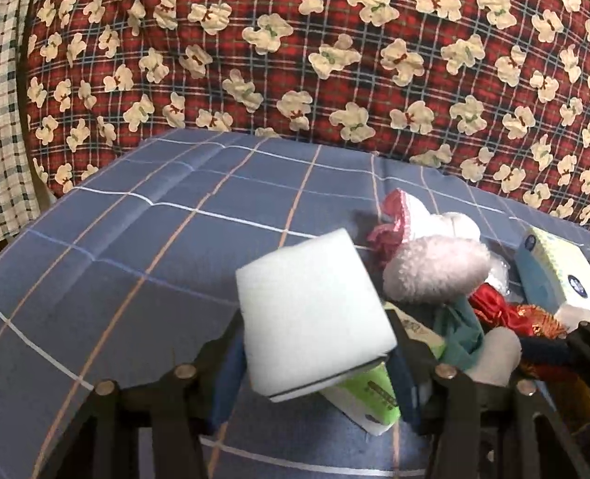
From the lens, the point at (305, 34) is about 34.5 cm away.
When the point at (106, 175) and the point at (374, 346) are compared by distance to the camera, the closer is the point at (374, 346).
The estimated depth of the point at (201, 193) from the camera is 29.1 cm.
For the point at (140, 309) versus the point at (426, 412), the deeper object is the point at (140, 309).
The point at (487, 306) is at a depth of 17.7 cm.
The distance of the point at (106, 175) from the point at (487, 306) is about 43.2 cm.
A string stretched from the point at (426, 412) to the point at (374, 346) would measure 3.1 cm.
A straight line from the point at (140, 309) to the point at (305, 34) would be 41.1 cm long.
